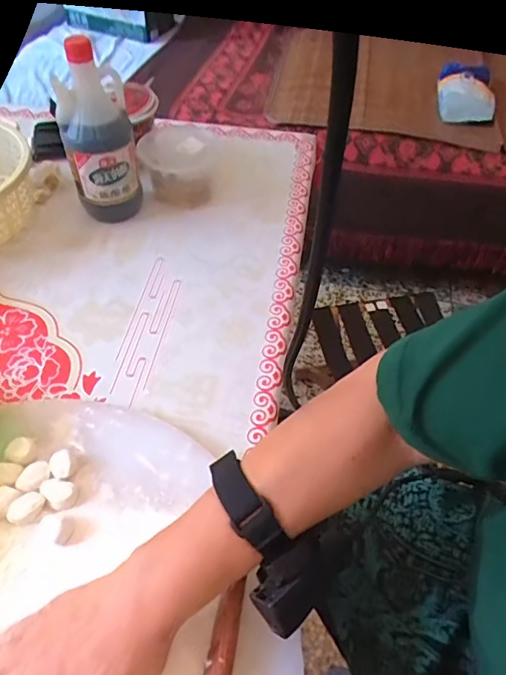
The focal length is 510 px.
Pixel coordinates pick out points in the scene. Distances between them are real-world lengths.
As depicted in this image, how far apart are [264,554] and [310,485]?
5.6 centimetres

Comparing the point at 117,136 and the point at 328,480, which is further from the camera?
the point at 117,136

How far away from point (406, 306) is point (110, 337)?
32.14 inches

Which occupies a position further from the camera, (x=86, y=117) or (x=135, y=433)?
(x=86, y=117)

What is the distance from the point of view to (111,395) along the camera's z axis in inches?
20.83

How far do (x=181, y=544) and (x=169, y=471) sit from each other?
0.135 m

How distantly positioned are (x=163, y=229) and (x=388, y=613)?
0.529 metres

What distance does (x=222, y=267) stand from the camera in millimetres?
658

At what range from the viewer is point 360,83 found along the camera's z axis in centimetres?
154.3

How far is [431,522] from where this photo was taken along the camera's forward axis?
0.490 metres

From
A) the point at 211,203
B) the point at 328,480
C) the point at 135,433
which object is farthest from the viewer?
the point at 211,203

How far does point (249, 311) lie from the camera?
2.009ft

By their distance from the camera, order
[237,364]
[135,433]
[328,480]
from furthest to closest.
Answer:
1. [237,364]
2. [135,433]
3. [328,480]

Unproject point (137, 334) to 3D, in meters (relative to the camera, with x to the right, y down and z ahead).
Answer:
(-0.133, -0.003, 0.583)

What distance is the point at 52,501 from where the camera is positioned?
43.2 centimetres

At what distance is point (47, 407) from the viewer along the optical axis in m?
0.503

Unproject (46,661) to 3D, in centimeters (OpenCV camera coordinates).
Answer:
(-13.5, 21.2, 33.1)

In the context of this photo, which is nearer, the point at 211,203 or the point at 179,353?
the point at 179,353

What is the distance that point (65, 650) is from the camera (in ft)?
1.080

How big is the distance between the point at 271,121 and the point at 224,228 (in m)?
0.717

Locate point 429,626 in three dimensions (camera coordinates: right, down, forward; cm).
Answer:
(15.3, 25.1, 44.0)

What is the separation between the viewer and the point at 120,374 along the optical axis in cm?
54.3

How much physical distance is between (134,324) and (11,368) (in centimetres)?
13.9
